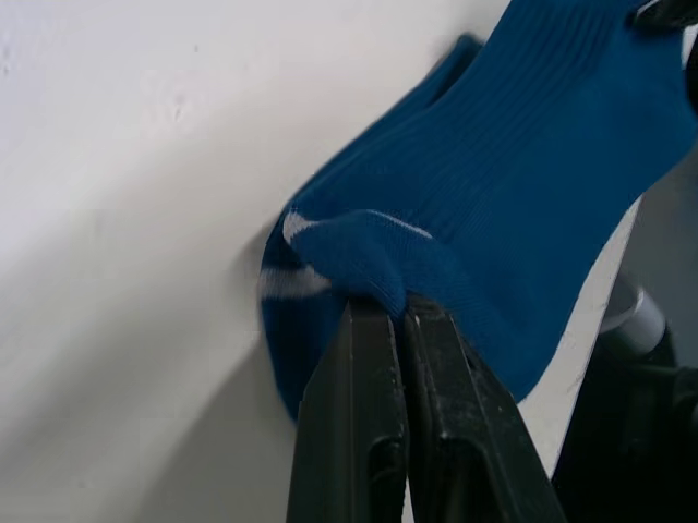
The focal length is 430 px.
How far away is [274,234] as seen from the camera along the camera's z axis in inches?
5.06

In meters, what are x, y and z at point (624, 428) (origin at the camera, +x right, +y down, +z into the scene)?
(0.190, 0.117, 0.293)

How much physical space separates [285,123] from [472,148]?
0.066 m

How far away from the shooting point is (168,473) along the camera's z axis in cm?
9.8

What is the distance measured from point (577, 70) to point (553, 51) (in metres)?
0.012

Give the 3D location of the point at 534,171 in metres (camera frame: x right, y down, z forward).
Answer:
(0.067, -0.032, 0.154)

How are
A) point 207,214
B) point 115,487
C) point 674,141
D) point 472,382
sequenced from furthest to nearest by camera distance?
point 674,141, point 207,214, point 115,487, point 472,382

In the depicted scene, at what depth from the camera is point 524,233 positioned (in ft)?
0.475

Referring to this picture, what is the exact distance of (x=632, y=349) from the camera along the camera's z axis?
0.361 meters

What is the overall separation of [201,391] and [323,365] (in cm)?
5.2

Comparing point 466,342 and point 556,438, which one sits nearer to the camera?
point 466,342

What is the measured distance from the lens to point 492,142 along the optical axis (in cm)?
15.1

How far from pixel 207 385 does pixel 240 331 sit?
0.016 meters

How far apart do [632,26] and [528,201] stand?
0.269 feet

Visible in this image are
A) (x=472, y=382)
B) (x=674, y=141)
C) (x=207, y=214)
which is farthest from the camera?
(x=674, y=141)

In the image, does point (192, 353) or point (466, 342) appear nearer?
point (466, 342)

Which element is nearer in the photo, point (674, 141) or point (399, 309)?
point (399, 309)

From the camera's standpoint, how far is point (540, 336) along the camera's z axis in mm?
137

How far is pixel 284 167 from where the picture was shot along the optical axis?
141 mm

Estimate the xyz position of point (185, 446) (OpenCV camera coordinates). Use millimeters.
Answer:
(-39, 44, 102)

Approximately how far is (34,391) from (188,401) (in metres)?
0.033

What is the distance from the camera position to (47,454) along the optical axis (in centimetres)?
9.1

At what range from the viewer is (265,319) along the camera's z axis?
11.9 cm
